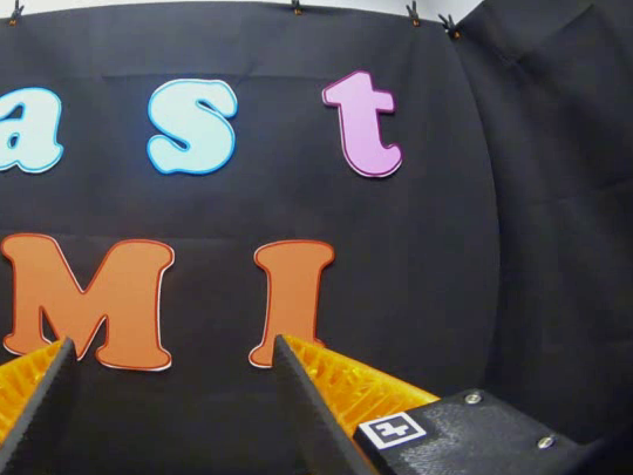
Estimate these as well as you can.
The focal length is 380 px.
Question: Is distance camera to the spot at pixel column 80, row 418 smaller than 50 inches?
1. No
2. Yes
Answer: 2.

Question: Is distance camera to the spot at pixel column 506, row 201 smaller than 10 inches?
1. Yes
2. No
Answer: 2.

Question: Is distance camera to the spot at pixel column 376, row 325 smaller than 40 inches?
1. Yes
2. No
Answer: 1.

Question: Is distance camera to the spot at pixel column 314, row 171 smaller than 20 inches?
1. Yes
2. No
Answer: 2.

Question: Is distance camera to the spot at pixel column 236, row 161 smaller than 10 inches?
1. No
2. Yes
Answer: 1.

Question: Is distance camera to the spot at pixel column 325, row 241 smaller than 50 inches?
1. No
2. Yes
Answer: 2.

